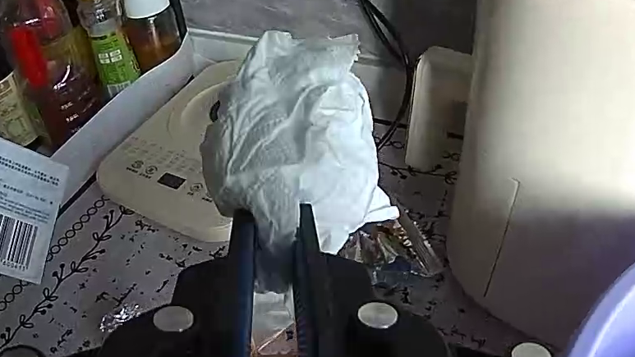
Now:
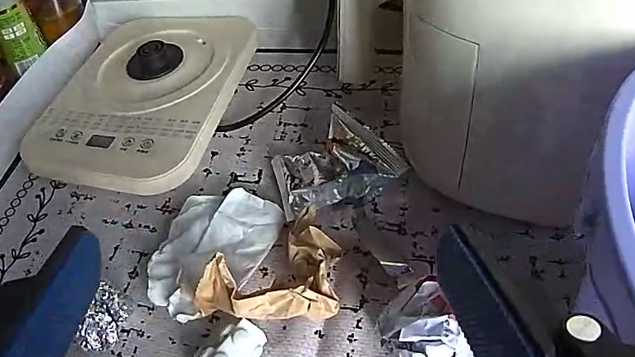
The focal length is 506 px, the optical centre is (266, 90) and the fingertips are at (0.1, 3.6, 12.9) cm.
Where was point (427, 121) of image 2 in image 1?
[466, 235]
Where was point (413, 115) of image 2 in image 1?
[458, 222]
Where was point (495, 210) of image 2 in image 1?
[512, 323]
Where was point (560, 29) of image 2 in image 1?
[599, 185]
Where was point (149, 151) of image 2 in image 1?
[213, 200]
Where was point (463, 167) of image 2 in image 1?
[489, 284]
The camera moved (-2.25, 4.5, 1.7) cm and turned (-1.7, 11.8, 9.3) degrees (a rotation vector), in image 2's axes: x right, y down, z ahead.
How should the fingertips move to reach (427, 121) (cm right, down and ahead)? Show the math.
Same point in image 1: (466, 235)
Lens distortion: too large to triangulate
Depth ≈ 30.1 cm
Right of the camera ≈ 10.0 cm
Down from the camera ≈ 1.9 cm
From the fingertips = (right, down, depth) − fingertips = (10.0, 1.9, 30.1) − (0.1, 3.6, 12.9) = (9.9, -1.7, 17.2) cm
If I closed now, would that point be between the fingertips? no
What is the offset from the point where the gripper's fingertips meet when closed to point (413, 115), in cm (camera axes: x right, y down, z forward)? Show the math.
Same point in image 1: (458, 222)
Lens distortion: too large to triangulate
Depth ≈ 31.7 cm
Right of the camera ≈ 9.5 cm
Down from the camera ≈ 1.6 cm
From the fingertips = (right, down, depth) − fingertips = (9.5, 1.6, 31.7) − (0.1, 3.6, 12.9) = (9.4, -2.0, 18.8) cm
If I closed now, would that point be between the fingertips? no
